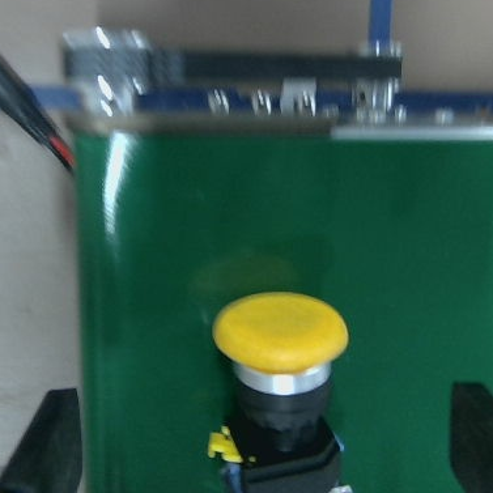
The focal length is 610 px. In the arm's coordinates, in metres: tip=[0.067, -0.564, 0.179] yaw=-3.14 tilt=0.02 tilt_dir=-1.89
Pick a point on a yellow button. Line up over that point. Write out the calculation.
Yellow button: pixel (275, 332)
Going straight down, the gripper lands at: (235, 253)
Gap right in the image ≈ 0.010 m
Gap up in the image ≈ -0.003 m
Image right, in the arm's axes = (cos(yaw), sin(yaw)) = (cos(-3.14), sin(-3.14)) = (-1.000, -0.002)
Image up, in the arm's axes = (-sin(yaw), cos(yaw)) = (0.002, -1.000)
Move = gap right * image right + gap up * image up = 0.010 * (-1.000, -0.002) + (-0.003) * (0.002, -1.000) = (-0.010, 0.003) m
Target = tip + move = (0.067, -0.564) + (-0.010, 0.003) = (0.057, -0.561) m
Length of the move = sqrt((-0.010)^2 + 0.003^2) = 0.010 m
Already lined up (within 0.02 m)? 0.010 < 0.02, so yes
